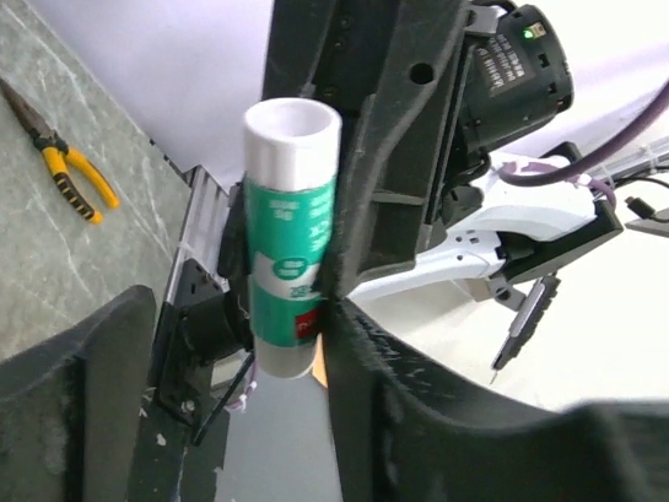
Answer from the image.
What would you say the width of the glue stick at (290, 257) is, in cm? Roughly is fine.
Just about 2 cm.
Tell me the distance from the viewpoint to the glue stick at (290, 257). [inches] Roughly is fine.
5 in.
